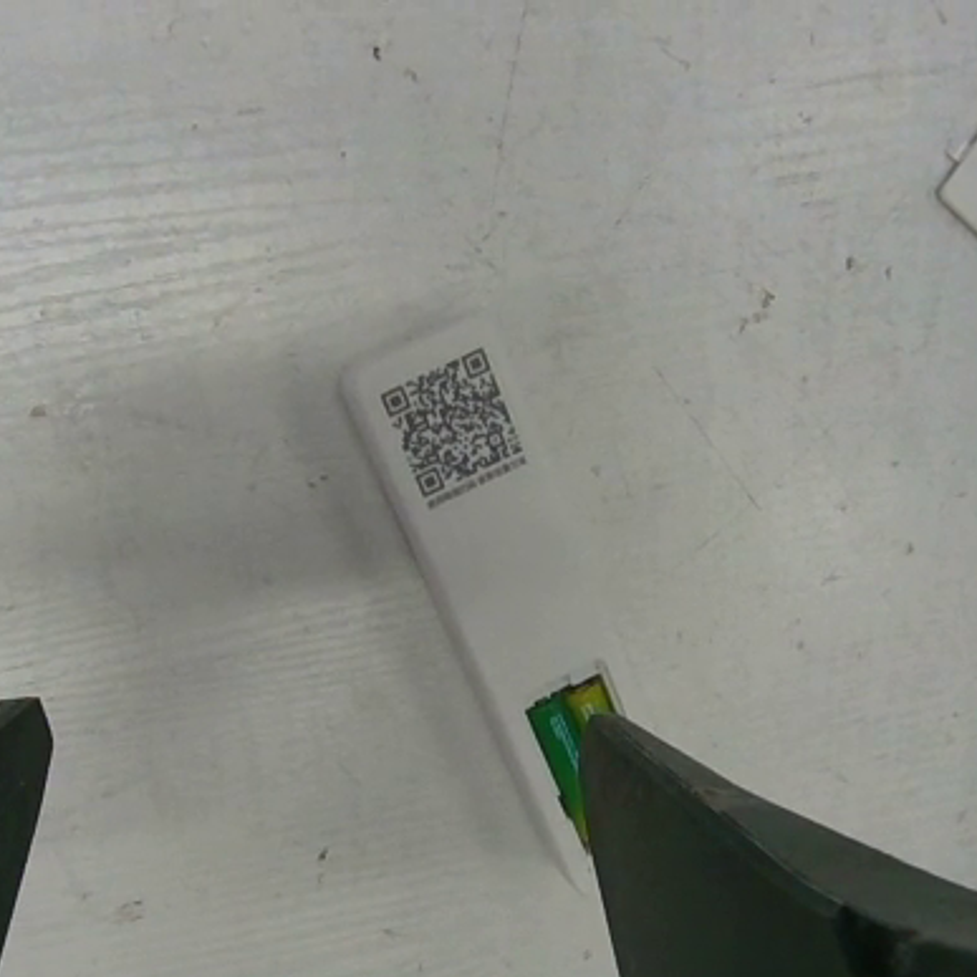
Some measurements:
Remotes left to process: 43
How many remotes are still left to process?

There are 43 remotes left to process.

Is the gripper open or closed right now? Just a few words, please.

It's open

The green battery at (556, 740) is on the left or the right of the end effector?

Right

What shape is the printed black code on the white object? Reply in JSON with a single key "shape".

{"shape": "square"}

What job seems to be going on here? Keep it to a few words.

Handling a remote's batteries or cover

